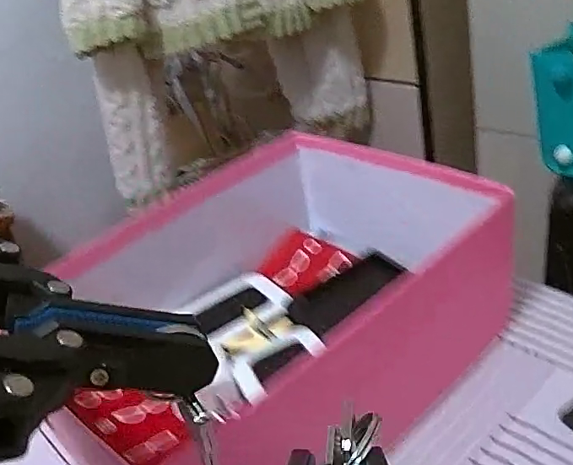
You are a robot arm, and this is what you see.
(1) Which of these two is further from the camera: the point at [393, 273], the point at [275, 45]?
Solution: The point at [275, 45]
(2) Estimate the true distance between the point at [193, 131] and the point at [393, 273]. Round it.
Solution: 1.3 metres
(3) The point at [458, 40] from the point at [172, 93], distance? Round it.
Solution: 0.7 metres
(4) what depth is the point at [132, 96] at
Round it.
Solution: 1.1 metres
